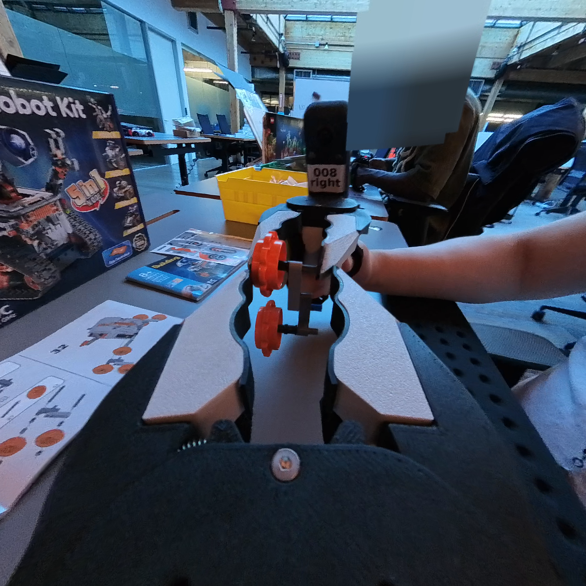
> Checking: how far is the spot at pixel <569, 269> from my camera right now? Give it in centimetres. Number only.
27.9
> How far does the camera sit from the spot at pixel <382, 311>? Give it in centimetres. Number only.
9.9
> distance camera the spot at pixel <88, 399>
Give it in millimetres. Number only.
202
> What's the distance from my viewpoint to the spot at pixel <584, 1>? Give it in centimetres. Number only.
358.6
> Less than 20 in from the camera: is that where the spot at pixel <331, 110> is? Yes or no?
Yes
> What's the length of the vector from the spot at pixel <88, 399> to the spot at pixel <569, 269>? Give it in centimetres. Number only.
50.2
